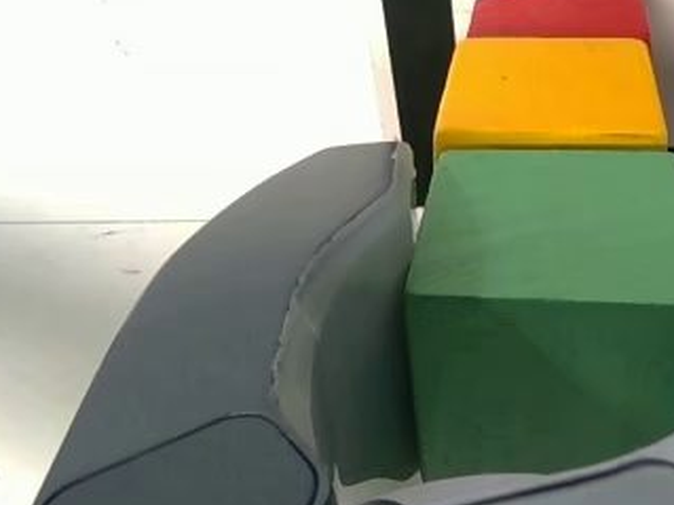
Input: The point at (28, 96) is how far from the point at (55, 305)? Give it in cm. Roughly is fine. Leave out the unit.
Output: 9
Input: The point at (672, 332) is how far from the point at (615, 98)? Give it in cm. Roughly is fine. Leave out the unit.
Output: 6
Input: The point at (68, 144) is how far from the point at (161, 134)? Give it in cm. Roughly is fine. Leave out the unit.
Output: 3
